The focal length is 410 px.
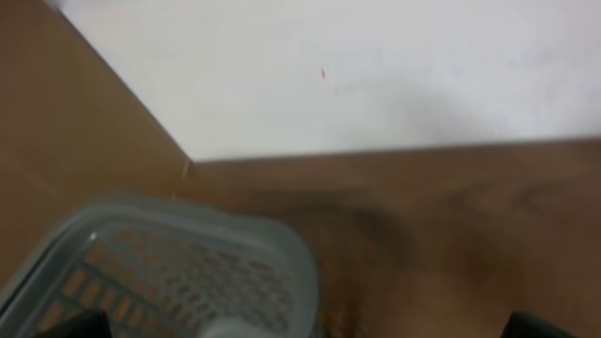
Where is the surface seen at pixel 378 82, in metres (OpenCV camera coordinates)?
(0.110, -0.120, 0.580)

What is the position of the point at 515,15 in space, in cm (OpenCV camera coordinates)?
(23.8, -16.9, 45.8)

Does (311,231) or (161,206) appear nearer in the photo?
(161,206)

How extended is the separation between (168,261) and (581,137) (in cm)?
56.8

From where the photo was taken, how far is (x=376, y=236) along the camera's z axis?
1.928 feet

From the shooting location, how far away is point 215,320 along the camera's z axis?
21.65 inches

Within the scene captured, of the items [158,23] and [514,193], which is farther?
[158,23]

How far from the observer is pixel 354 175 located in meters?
0.672

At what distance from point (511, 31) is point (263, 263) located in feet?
1.268

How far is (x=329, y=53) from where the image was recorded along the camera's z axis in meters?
0.561

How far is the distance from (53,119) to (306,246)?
493 millimetres

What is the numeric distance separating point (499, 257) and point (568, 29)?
0.897 feet

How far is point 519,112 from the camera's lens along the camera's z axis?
560 mm

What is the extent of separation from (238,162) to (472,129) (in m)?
0.421

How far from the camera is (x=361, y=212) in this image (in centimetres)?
62.3

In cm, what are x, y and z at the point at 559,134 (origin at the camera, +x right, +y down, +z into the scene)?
(36.4, -4.8, 57.4)

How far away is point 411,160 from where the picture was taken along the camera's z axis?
65.0 cm

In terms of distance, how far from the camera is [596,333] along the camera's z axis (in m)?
0.419

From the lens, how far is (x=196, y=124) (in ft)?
2.461

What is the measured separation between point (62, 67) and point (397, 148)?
0.527 m

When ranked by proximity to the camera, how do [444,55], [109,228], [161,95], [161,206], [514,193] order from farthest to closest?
[161,95]
[514,193]
[444,55]
[109,228]
[161,206]

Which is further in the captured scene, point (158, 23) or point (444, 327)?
point (158, 23)

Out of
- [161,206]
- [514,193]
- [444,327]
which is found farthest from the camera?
[514,193]
